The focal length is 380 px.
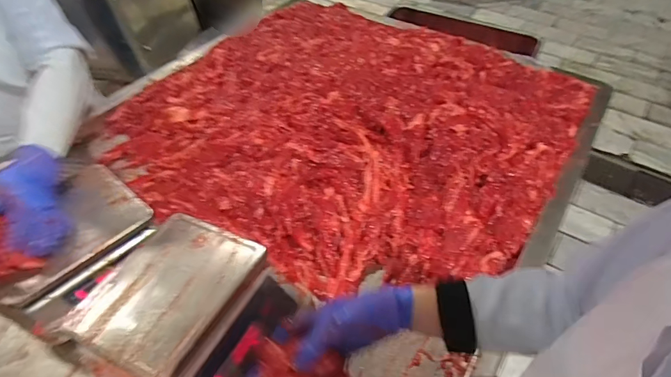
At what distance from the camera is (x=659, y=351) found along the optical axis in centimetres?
16.6

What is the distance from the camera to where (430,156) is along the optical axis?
0.783 m

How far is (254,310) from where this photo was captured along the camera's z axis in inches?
20.48

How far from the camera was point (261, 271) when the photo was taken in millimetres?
529

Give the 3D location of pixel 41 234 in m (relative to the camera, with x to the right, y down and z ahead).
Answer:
(-0.434, 0.069, 0.600)

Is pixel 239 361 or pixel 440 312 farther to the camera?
pixel 239 361

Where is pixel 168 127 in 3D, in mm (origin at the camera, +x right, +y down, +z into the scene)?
(-379, -139, 915)

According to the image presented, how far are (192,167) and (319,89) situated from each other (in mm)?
318

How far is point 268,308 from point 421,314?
8.57 inches

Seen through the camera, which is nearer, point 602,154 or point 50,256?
point 50,256

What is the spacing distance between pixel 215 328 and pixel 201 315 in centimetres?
2.4

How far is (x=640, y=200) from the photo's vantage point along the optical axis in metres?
1.752

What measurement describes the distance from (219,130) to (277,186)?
0.233 metres

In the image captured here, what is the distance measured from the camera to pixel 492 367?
50.5 cm

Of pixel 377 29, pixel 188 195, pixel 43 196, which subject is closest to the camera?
pixel 43 196

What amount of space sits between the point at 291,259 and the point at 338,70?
470mm

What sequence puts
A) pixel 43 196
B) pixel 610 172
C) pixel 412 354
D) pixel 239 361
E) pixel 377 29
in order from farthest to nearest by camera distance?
pixel 610 172 → pixel 377 29 → pixel 43 196 → pixel 412 354 → pixel 239 361

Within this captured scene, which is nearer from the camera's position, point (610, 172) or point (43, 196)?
point (43, 196)

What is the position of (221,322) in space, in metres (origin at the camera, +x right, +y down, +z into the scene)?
(-0.143, 0.168, 0.487)

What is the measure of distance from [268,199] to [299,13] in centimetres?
75.3

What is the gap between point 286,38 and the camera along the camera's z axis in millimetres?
1111

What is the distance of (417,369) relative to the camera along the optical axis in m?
0.548

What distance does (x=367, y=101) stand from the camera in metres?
0.830
